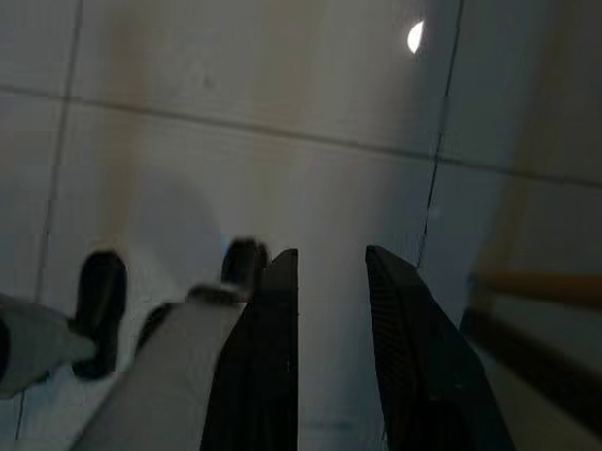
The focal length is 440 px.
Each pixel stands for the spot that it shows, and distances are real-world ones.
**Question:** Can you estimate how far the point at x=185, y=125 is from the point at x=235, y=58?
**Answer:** The distance is about 127 millimetres.

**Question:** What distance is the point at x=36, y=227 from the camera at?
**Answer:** It's roughly 653 millimetres from the lens.

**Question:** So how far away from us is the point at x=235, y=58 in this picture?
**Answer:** I'd say 650 millimetres.

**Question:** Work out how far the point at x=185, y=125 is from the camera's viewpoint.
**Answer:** Maybe 651 millimetres.

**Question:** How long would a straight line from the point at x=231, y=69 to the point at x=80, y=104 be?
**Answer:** Just about 237 millimetres.

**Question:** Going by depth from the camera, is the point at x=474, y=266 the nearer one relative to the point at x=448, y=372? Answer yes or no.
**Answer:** No

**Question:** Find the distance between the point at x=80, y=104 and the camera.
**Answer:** Looks like 645 millimetres.

